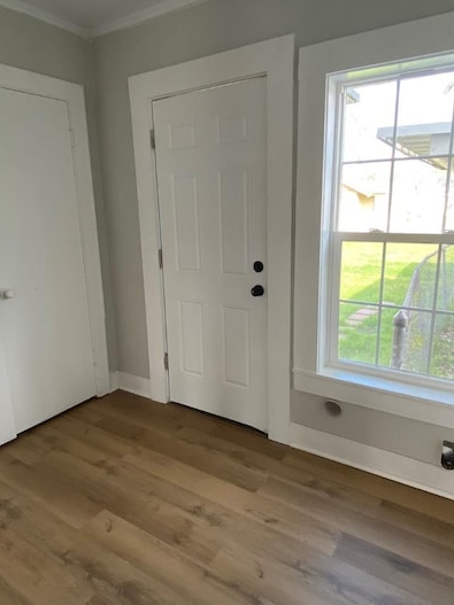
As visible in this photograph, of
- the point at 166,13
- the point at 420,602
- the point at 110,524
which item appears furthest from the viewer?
the point at 166,13

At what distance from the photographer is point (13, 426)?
7.75 ft

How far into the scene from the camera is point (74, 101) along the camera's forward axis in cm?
243

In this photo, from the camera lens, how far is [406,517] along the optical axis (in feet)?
5.77

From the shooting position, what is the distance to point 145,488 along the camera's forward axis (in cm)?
198

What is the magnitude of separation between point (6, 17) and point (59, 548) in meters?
2.60

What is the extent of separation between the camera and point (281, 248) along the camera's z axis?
2029 mm

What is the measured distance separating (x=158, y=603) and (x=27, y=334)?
1605 mm

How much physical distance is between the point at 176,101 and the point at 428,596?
2.53 metres

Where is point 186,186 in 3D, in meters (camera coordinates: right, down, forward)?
(-0.24, -0.68, 2.33)

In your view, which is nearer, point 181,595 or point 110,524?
point 181,595

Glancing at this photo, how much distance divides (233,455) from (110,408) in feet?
3.25

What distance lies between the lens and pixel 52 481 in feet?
6.67

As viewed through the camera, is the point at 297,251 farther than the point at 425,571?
Yes

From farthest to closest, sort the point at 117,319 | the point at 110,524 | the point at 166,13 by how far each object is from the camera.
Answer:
the point at 117,319 > the point at 166,13 > the point at 110,524

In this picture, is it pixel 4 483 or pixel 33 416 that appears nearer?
pixel 4 483

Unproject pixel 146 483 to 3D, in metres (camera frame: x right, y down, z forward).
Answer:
(-0.40, 0.90, 2.01)

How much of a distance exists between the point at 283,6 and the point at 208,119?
622 millimetres

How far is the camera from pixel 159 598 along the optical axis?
1423 millimetres

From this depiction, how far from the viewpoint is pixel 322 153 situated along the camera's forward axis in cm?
182

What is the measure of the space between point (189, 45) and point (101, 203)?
1.13m

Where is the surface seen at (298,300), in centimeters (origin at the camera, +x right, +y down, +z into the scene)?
(36, -1, 204)

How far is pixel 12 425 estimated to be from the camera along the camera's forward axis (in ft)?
7.73
